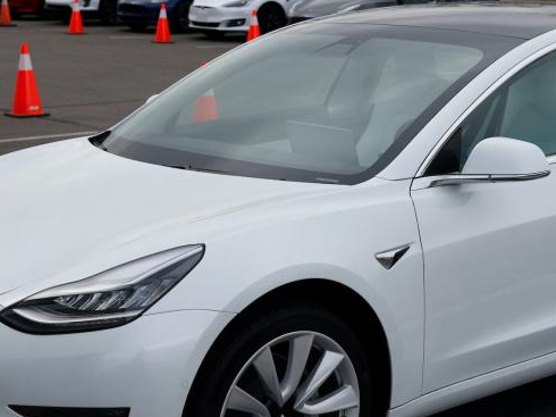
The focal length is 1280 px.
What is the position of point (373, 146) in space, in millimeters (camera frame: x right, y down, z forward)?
(319, -207, 4258)

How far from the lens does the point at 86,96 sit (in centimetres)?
1506

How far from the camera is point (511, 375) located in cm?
436

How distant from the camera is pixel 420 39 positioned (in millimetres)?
4760

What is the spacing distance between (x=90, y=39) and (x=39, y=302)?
2102 cm

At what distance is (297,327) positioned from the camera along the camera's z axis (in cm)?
369

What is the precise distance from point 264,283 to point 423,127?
948 millimetres

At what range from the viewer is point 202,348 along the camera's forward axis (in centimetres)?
347

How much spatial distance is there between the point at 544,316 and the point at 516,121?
683 millimetres

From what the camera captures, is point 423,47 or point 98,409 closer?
point 98,409

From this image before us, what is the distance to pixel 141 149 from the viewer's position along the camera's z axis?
4.61 meters

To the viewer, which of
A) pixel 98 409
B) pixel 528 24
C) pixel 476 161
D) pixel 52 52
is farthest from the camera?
pixel 52 52

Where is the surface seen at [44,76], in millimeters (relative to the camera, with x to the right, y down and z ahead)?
(-3081, -1742, 17078)

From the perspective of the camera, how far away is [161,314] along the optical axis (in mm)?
3440

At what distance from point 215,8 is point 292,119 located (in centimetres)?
1942

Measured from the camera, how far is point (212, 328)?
349cm

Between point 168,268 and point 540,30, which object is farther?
point 540,30

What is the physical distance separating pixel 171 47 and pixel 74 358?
64.0 ft

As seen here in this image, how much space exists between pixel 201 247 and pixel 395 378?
813 mm

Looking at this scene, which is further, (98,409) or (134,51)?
(134,51)

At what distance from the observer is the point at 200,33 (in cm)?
2611

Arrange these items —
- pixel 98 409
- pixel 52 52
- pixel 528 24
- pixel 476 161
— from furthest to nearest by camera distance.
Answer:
pixel 52 52
pixel 528 24
pixel 476 161
pixel 98 409

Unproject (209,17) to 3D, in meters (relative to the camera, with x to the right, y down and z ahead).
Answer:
(-1.27, -3.52, 23.71)
